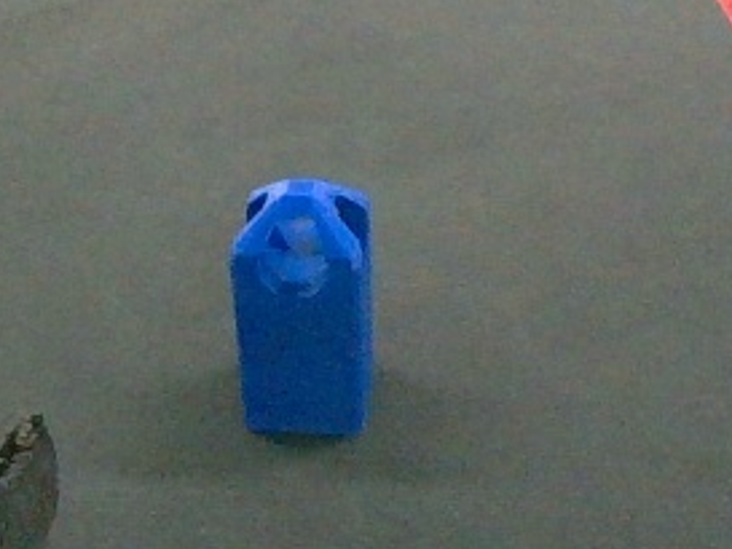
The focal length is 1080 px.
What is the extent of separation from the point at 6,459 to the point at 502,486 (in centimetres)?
30.3

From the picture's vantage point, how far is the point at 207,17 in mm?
776

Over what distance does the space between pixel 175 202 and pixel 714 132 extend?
31.3 centimetres

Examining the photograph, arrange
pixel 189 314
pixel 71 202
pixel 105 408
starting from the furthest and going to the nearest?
pixel 71 202
pixel 189 314
pixel 105 408

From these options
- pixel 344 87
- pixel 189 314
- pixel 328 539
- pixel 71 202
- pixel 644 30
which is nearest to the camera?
pixel 328 539

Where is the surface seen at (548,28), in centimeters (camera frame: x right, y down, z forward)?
(13.1, -18.0, 76.1)

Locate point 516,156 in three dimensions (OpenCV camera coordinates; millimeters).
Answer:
(83, -67, 588)

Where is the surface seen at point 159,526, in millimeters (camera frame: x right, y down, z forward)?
(-70, 84, 365)

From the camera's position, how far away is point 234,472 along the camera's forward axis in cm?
38.5

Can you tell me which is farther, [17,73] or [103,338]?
[17,73]

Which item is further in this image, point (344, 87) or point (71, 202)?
point (344, 87)

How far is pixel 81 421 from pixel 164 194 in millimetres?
176

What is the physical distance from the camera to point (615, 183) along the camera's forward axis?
1.851 ft

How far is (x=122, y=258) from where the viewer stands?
0.505 m

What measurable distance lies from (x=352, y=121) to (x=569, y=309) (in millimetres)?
219

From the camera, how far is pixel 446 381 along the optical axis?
16.72 inches

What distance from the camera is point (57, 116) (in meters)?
0.636

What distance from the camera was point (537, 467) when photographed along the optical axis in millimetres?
386

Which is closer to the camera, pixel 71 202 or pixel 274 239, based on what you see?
pixel 274 239

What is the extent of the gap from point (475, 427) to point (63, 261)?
21.8 centimetres

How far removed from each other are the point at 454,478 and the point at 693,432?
0.309 ft

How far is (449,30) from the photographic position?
29.75 inches

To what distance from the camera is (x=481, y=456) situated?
391mm
